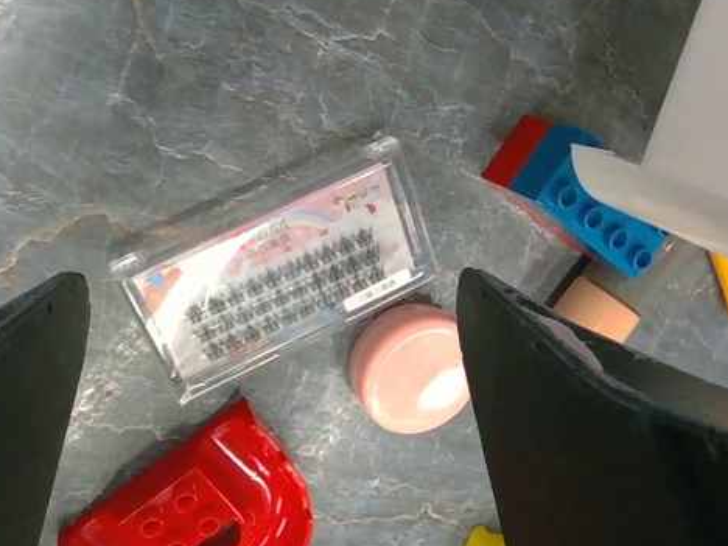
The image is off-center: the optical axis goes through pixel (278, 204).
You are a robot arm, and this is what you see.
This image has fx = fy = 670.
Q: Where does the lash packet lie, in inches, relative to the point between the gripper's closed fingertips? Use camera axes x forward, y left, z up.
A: (4.5, 0.3, -0.4)
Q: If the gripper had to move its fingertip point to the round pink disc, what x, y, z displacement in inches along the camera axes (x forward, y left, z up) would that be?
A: (5.0, -2.2, -2.0)
